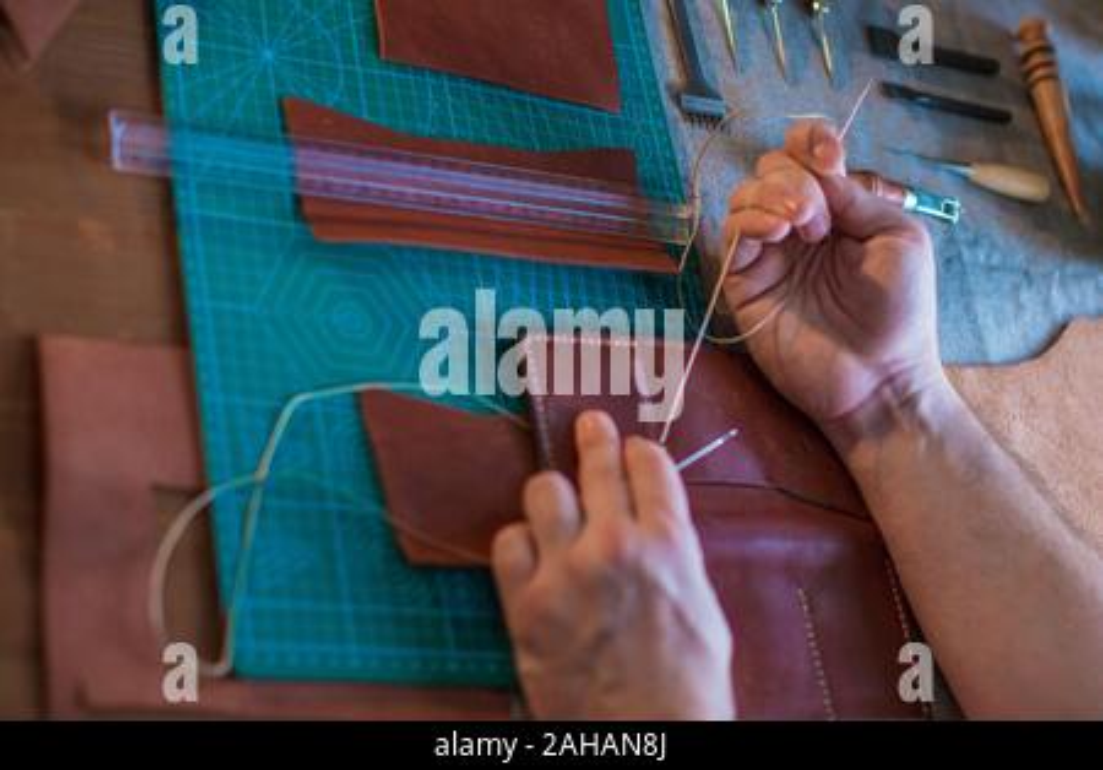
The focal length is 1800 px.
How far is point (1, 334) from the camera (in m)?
0.69
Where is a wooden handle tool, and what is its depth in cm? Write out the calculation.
Pixel: (1052, 106)
Edge pixels: (1028, 18), (1084, 224)
Span in the image = sqrt((1084 - 1028)^2 + (224 - 18)^2) = 213 px
Actual span ≈ 12.0 cm
Depth = focal length * actual span / span in the image = 1800 * 12.0 / 213 = 101.4 cm
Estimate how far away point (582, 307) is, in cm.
80.5
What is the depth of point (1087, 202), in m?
0.99
